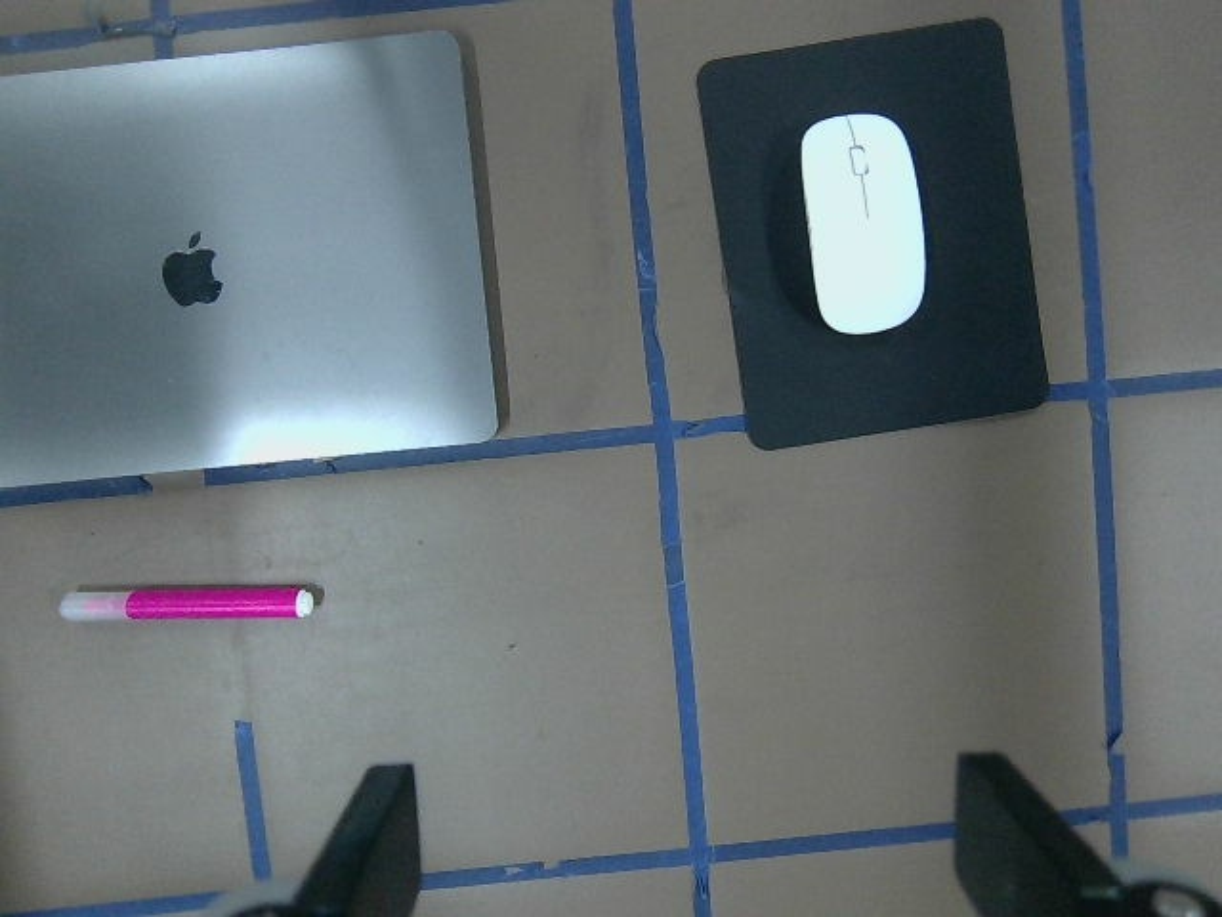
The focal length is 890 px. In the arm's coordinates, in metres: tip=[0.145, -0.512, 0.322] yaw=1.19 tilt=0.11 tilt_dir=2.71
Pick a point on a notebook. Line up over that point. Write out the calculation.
Notebook: pixel (243, 268)
Spot straight below the gripper: (636, 560)
Offset right in the image ≈ -0.206 m
Offset up in the image ≈ 0.161 m
Image right, in the arm's axes = (cos(yaw), sin(yaw)) = (cos(1.19), sin(1.19)) = (0.372, 0.928)
Image up, in the arm's axes = (-sin(yaw), cos(yaw)) = (-0.928, 0.372)
Move = offset right × image right + offset up × image up = -0.206 × (0.372, 0.928) + 0.161 × (-0.928, 0.372) = (-0.226, -0.131) m
Target = tip + move = (0.145, -0.512) + (-0.226, -0.131) = (-0.081, -0.643) m
Distance to move = √((-0.226)² + (-0.131)²) = 0.261 m
Lined up before moving (within 0.02 m)? 0.261 ≥ 0.02, so no
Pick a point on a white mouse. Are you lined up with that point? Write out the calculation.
White mouse: pixel (860, 176)
Spot straight below the gripper: (636, 560)
Offset right in the image ≈ 0.117 m
Offset up in the image ≈ 0.197 m
Image right, in the arm's axes = (cos(yaw), sin(yaw)) = (cos(1.19), sin(1.19)) = (0.372, 0.928)
Image up, in the arm's axes = (-sin(yaw), cos(yaw)) = (-0.928, 0.372)
Move = offset right × image right + offset up × image up = 0.117 × (0.372, 0.928) + 0.197 × (-0.928, 0.372) = (-0.139, 0.182) m
Target = tip + move = (0.145, -0.512) + (-0.139, 0.182) = (0.006, -0.330) m
Distance to move = √((-0.139)² + 0.182²) = 0.229 m
Lined up (within 0.02 m)? 0.229 ≥ 0.02, so no
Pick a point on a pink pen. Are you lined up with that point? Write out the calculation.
Pink pen: pixel (260, 600)
Spot straight below the gripper: (636, 560)
Offset right in the image ≈ -0.202 m
Offset up in the image ≈ -0.016 m
Image right, in the arm's axes = (cos(yaw), sin(yaw)) = (cos(1.19), sin(1.19)) = (0.372, 0.928)
Image up, in the arm's axes = (-sin(yaw), cos(yaw)) = (-0.928, 0.372)
Move = offset right × image right + offset up × image up = -0.202 × (0.372, 0.928) + (-0.016) × (-0.928, 0.372) = (-0.060, -0.193) m
Target = tip + move = (0.145, -0.512) + (-0.060, -0.193) = (0.085, -0.705) m
Distance to move = √((-0.060)² + (-0.193)²) = 0.202 m
Lined up (within 0.02 m)? 0.202 ≥ 0.02, so no
